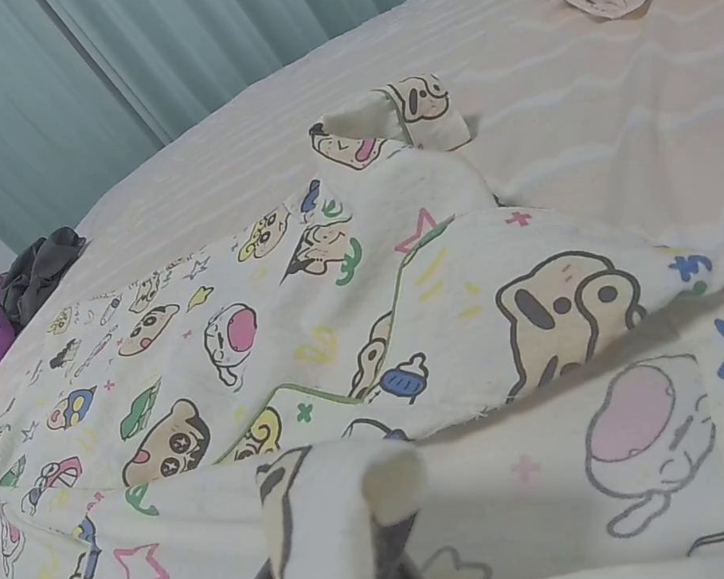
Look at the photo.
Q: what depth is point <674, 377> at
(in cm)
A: roughly 9.7cm
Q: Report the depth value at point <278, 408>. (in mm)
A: roughly 158mm
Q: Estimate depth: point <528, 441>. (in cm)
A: roughly 11.0cm
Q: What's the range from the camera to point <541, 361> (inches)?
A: roughly 4.2in
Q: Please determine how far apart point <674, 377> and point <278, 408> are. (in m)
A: roughly 0.136m
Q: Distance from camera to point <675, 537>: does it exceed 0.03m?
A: yes
